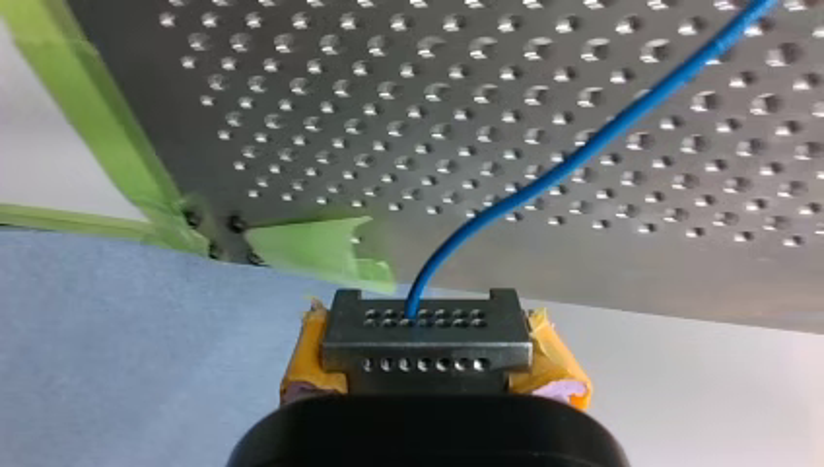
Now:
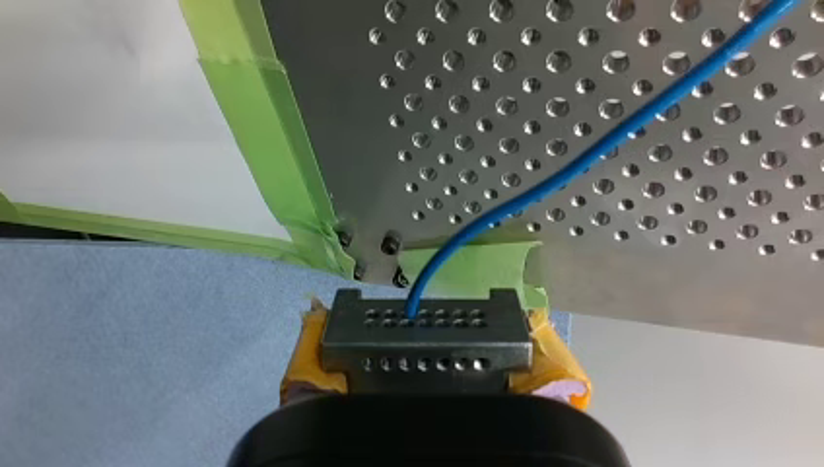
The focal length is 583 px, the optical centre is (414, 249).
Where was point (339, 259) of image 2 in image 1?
[193, 239]
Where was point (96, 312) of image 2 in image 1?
out of view
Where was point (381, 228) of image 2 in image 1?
[225, 207]
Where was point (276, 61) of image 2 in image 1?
[86, 43]
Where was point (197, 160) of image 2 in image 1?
[39, 143]
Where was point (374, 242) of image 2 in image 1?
[221, 221]
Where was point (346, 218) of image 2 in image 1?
[193, 198]
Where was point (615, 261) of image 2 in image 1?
[436, 234]
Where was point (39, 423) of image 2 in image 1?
out of view
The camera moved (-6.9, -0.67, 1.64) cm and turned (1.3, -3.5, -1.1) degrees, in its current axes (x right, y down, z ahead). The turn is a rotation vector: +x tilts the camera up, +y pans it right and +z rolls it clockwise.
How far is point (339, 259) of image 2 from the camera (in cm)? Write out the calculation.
Same point in image 1: (193, 239)
Lens distortion: small
Without the rotation = (193, 239) rotated by (-1.3, 3.5, 1.1) degrees = (233, 248)
Disparity in x = 233 - 339 = -106 px
Pixels from centre = 233 - 414 = -181 px
Depth = (focal length * move right - pixels from centre * move ahead) / disparity = (583 * (-6.9) - (-181) * 1.64) / (-106) = (-4022.7 - (-296.84)) / (-106) = -3725.86 / (-106) = 35.1 cm
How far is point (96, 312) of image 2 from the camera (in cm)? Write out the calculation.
Same point in image 1: out of view, so can't triangulate
Estimated depth: about 47.5 cm
